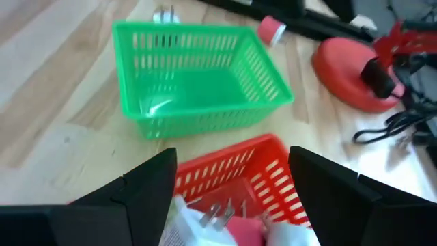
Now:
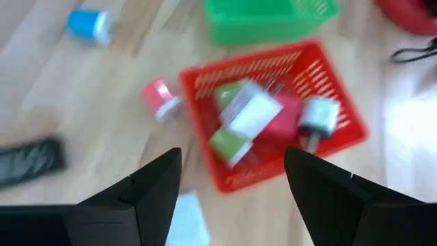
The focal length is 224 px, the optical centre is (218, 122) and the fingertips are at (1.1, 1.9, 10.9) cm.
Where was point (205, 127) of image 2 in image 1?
out of view
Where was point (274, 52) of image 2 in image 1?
[220, 154]
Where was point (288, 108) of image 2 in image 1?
[248, 233]
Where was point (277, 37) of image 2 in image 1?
[225, 128]
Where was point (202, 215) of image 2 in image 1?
out of view
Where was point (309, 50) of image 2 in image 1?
[265, 146]
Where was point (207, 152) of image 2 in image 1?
out of view
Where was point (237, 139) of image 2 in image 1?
out of view
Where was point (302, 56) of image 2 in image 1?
[256, 154]
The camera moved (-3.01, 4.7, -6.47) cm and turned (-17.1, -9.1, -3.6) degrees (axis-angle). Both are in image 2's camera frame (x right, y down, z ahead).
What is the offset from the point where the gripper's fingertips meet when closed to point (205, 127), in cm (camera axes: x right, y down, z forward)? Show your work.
Same point in image 1: out of view, so can't triangulate
Depth by eye ≈ 24.2 cm
Right of the camera = (x − centre x) × depth / focal length = (205 − 218) × 24.2 / 224 = -1.4 cm
Down from the camera = (y − centre y) × depth / focal length = (127 − 122) × 24.2 / 224 = 0.5 cm
Offset = (right, down, depth) − fingertips = (-1.4, 0.5, 24.2) − (1.1, 1.9, 10.9) = (-2.5, -1.4, 13.3) cm
Between the fingers? no
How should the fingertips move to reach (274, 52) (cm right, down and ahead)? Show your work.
Same point in image 1: (220, 154)
Lens distortion: small
Without the rotation = (220, 154) rotated by (17.1, 9.1, 3.6) degrees = (256, 88)
Shift in y = 88 − 52 = 36 px
Pixels from centre = 88 − 122 = -34 px
Depth = (focal length × move down − pixels from centre × move ahead) / shift = (224 × 4.7 − (-34) × (-6.47)) / 36 = (1052.8 − 219.98) / 36 = 832.82 / 36 = 23.1 cm
Right of the camera = (x − centre x) × depth / focal length = (274 − 218) × 23.1 / 224 = 5.8 cm
Down from the camera = (y − centre y) × depth / focal length = (52 − 122) × 23.1 / 224 = -7.2 cm
Offset = (right, down, depth) − fingertips = (5.8, -7.2, 23.1) − (1.1, 1.9, 10.9) = (4.7, -9.1, 12.2) cm
Between the fingers? no
